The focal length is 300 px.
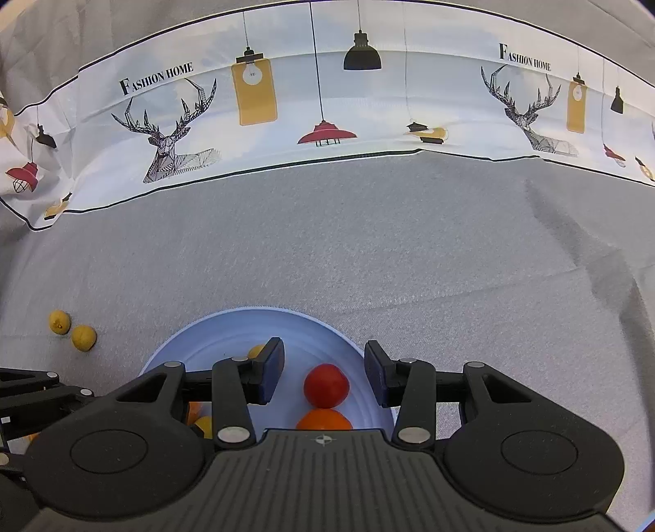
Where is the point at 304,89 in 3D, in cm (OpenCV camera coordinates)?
(-3.1, -27.9, 40.0)

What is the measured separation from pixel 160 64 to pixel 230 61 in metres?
0.114

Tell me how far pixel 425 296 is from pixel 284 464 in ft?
0.736

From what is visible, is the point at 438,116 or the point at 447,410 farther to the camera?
the point at 438,116

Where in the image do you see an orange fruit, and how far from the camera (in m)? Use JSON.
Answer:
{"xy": [324, 419], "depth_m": 0.175}

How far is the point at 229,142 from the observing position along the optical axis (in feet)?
1.309

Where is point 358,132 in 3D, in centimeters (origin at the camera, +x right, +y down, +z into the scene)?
(4.6, -19.7, 39.1)

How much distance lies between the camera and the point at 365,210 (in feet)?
1.010

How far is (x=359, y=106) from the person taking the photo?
413 millimetres

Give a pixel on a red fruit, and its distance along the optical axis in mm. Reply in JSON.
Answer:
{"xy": [326, 385], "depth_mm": 191}

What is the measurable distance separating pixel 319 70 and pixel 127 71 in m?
0.306

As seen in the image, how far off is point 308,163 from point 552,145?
0.427m

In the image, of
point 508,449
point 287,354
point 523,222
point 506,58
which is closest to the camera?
point 508,449

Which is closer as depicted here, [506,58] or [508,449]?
[508,449]

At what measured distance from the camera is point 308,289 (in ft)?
0.858

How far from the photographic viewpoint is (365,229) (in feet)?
0.965

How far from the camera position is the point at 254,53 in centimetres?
35.3

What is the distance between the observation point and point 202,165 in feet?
1.237

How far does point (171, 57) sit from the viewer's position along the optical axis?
0.332 meters
